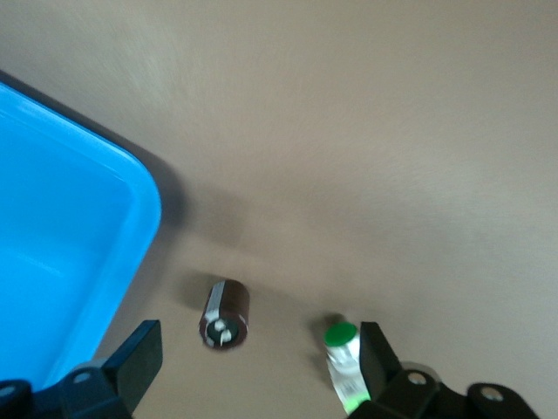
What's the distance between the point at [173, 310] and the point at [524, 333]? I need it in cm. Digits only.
27

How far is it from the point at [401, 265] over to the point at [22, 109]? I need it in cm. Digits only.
25

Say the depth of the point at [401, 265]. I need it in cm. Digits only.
25

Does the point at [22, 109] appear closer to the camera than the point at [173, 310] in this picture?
Yes.

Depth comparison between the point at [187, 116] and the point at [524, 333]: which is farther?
point at [524, 333]

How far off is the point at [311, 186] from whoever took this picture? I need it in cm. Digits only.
23

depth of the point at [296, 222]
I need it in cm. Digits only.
23

